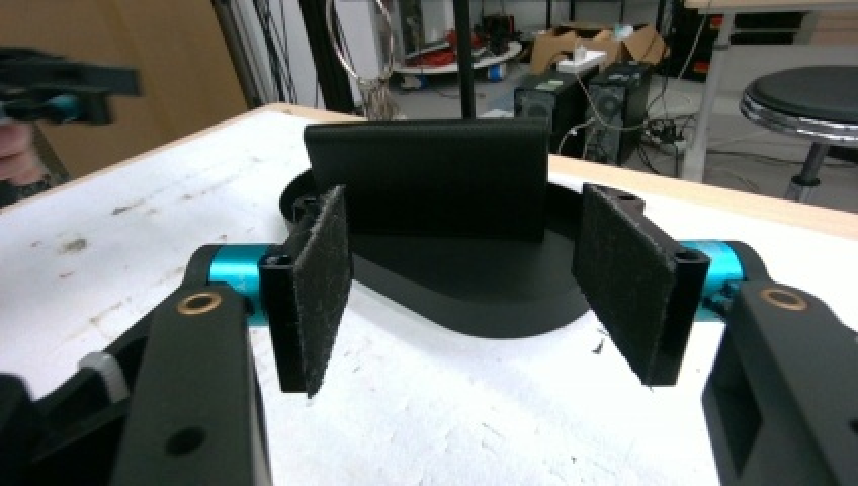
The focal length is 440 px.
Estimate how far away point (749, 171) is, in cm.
158.2
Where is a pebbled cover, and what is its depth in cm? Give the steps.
Pixel: (442, 177)
Endpoints: (316, 180), (545, 180)
Size in the image = 545 - 316 = 229 px
Actual size: about 18.3 cm
Depth = focal length * actual size / size in the image = 440 * 18.3 / 229 = 35.2 cm
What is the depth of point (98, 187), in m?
0.55
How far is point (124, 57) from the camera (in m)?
1.60
